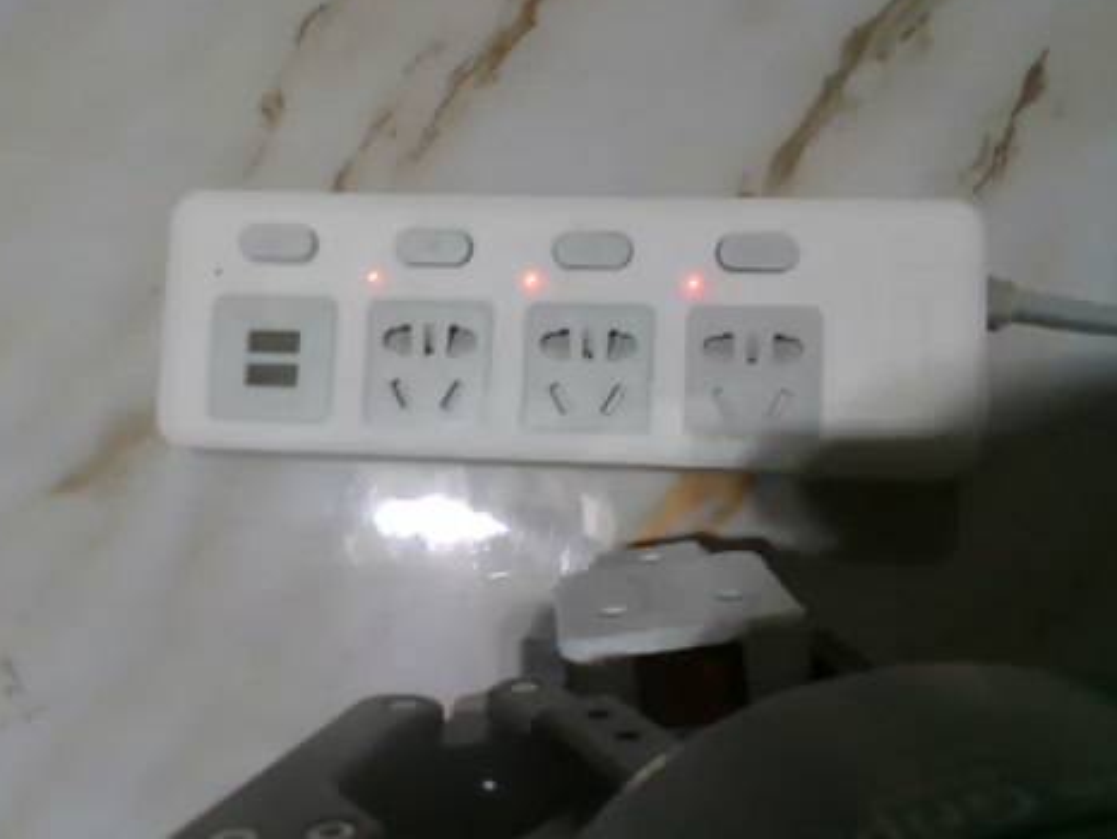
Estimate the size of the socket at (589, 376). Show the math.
Real size ≈ 3.2 cm
Edges: (589, 306), (589, 431)
Apparent size = 431 - 306 = 125 px
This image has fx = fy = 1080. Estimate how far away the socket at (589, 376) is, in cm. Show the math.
Distance from the camera = focal length * real size / apparent size = 1080 * 3.2 / 125 = 27.6 cm
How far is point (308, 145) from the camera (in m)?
0.324
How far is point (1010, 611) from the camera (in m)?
0.296
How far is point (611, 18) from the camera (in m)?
0.318
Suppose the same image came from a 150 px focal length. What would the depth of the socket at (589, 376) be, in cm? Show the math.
Distance from the camera = focal length * real size / apparent size = 150 * 3.2 / 125 = 3.8 cm
